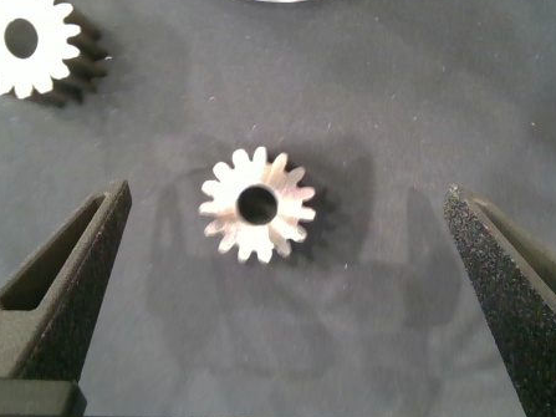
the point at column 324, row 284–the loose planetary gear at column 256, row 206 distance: 4.6 centimetres
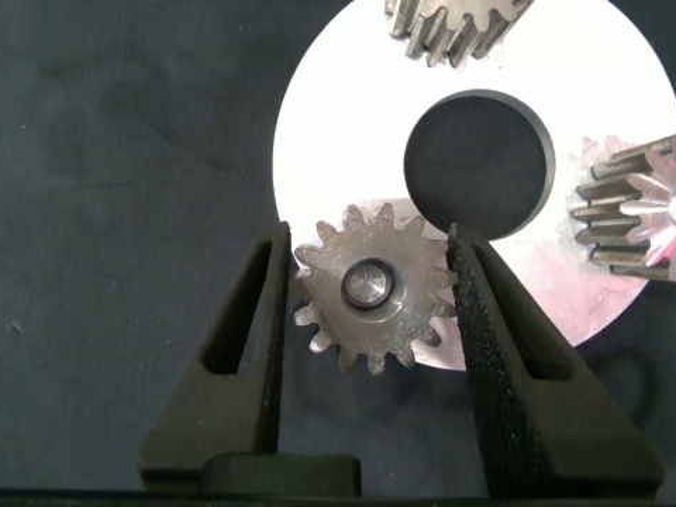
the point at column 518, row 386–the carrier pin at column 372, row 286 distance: 5.1 centimetres
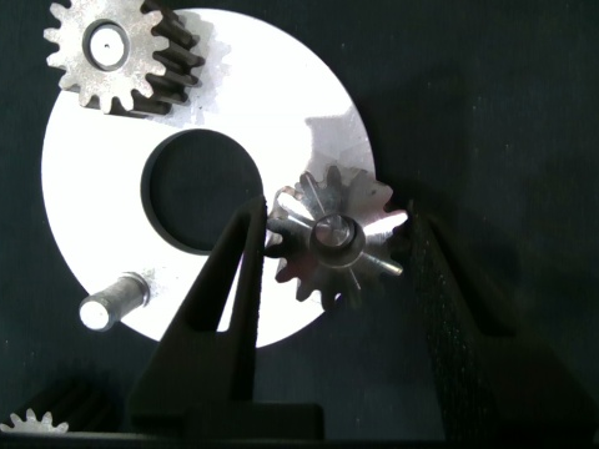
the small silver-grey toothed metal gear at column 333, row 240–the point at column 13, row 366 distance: 17.6 centimetres
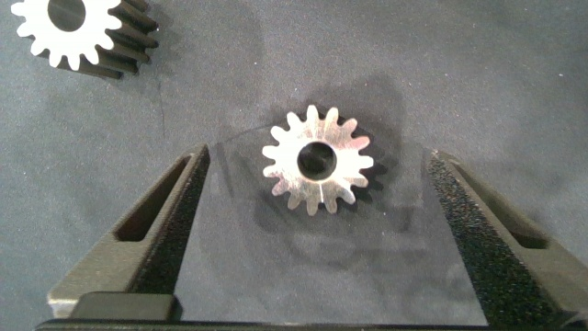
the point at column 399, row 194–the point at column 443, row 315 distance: 6.8 centimetres
